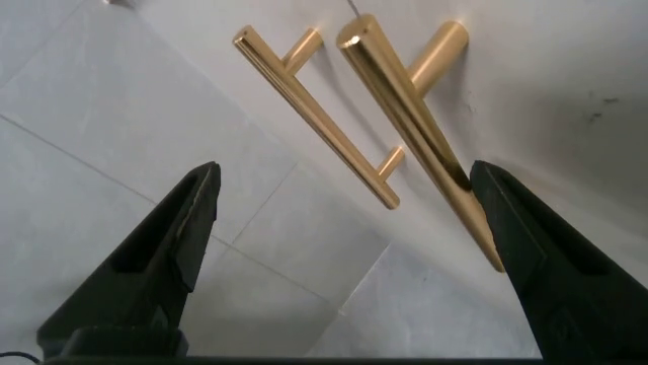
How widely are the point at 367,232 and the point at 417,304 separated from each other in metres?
0.207

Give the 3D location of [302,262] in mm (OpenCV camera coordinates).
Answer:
(-45, 172, 712)

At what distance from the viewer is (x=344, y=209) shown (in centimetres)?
70.8

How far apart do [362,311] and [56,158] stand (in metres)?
0.722

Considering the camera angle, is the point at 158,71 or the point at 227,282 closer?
the point at 158,71

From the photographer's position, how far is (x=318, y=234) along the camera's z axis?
2.302 ft

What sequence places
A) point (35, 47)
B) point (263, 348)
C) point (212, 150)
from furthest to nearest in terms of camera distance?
1. point (263, 348)
2. point (212, 150)
3. point (35, 47)

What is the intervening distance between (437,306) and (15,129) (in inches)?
31.38

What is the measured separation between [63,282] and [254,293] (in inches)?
12.74

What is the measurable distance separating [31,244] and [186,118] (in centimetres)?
27.9

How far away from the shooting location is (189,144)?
514 mm

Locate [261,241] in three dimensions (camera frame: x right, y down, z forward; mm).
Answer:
(-119, 116, 644)

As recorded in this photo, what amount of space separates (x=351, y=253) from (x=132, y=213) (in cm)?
46.2

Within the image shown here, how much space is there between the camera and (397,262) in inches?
33.64

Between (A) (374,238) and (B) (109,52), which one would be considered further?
(A) (374,238)

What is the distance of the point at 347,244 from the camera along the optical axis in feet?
2.470

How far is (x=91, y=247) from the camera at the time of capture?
1.650 feet

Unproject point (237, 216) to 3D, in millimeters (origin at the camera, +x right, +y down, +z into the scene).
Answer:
(-155, 62, 598)

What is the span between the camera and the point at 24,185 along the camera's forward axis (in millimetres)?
436

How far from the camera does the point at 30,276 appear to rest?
1.574 ft

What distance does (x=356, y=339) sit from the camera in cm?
83.8

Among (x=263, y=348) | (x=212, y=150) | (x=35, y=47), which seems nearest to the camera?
(x=35, y=47)

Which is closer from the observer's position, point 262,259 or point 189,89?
point 189,89
